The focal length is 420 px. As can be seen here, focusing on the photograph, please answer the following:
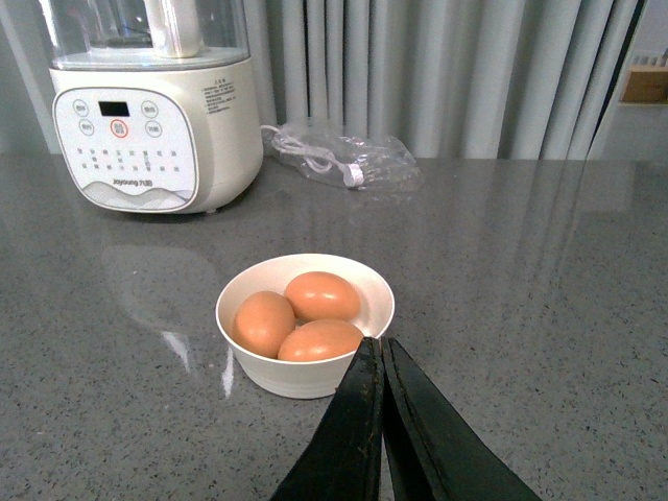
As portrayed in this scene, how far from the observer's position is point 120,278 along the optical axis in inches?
15.56

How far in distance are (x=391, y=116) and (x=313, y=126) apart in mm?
129

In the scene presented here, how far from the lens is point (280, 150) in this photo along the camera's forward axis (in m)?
0.677

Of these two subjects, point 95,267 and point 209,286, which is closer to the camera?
point 209,286

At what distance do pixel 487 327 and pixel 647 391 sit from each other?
108mm

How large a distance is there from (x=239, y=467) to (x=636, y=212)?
21.34 inches

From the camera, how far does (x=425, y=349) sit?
30.9cm

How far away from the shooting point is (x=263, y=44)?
61.9 cm

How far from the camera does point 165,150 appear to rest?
1.413 feet

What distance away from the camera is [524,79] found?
65.6cm

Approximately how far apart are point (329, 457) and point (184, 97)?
16.70 inches

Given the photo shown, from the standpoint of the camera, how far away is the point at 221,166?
469 mm

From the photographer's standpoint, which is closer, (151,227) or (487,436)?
(487,436)

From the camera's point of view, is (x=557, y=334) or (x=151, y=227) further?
(x=151, y=227)

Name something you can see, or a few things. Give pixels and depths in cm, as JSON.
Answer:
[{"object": "white bowl", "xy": [304, 374], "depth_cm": 24.1}]

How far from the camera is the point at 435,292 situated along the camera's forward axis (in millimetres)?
370

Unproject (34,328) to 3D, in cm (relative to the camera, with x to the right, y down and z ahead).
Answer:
(-24.3, 5.9, 33.3)

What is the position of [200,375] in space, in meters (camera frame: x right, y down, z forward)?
(-0.093, 0.083, 0.288)
